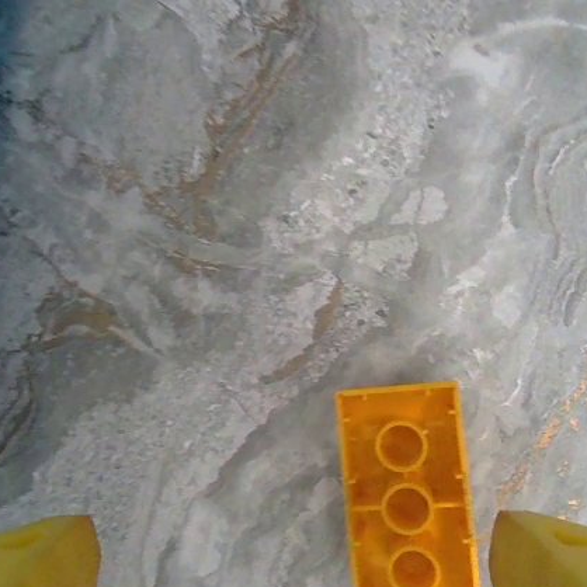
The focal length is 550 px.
Which side of the fingers is the orange lego at column 410, row 513 on, and how far over? Reply in plain English.
Answer:
Roughly 0.032 metres to the right for the orange lego at column 410, row 513.
Would moving the gripper 0.09 metres in its pointing direction leave it still before the orange lego at column 410, row 513?
Answer:
No.
